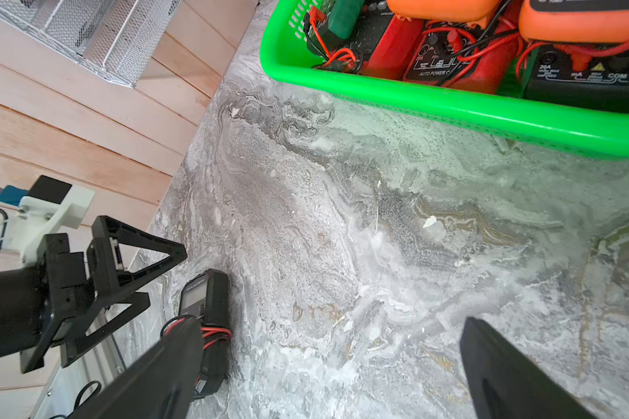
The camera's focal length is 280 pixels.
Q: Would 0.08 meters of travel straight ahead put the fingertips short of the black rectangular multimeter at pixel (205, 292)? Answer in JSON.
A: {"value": true}
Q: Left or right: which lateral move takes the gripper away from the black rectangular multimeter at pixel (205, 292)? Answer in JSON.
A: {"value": "right"}
